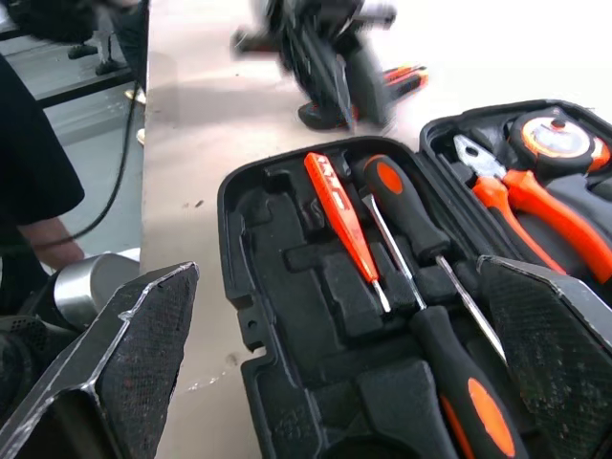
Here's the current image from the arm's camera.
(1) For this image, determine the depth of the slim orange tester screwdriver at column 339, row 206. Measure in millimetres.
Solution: About 238 millimetres
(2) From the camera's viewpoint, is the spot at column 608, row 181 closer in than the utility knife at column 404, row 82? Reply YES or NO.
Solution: YES
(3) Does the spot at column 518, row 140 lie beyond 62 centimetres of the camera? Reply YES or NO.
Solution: NO
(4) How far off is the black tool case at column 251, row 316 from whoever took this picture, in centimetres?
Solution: About 19.0 centimetres
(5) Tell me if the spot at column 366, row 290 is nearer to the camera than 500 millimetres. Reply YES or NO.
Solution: YES
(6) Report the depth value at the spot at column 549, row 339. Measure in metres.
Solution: About 0.071 metres
